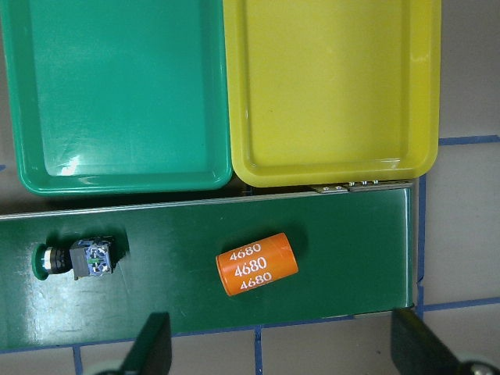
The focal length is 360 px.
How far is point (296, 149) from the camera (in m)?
0.47
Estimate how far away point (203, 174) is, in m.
0.46
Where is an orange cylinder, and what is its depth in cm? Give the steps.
Pixel: (261, 262)
Endpoints: (220, 277), (291, 251)
Size in the image = √((291 − 220)² + (277 − 251)²) = 76 px
Real size ≈ 8.1 cm
Depth = focal length × real size ÷ size in the image = 360 × 8.1 ÷ 76 = 38.4 cm
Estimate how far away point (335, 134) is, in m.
0.47
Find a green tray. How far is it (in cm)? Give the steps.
Pixel: (119, 90)
Endpoints: (10, 98), (225, 91)
Size in the image = √((225 − 10)² + (98 − 91)²) = 215 px
Real size ≈ 24.7 cm
Depth = focal length × real size ÷ size in the image = 360 × 24.7 ÷ 215 = 41.4 cm
